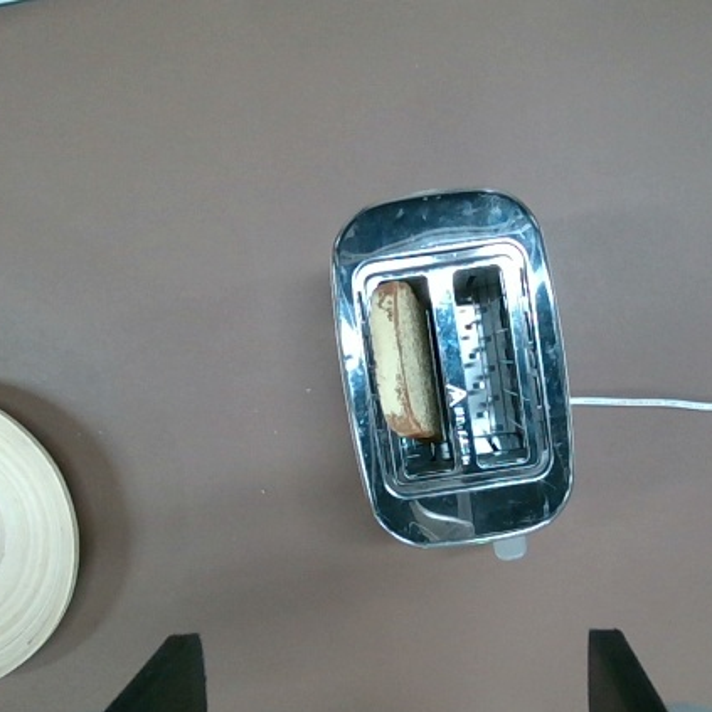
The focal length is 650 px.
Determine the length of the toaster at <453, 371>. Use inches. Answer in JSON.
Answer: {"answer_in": 9.5}
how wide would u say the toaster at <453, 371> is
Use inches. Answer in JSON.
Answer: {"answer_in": 6.0}
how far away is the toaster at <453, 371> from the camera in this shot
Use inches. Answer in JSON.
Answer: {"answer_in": 17.7}
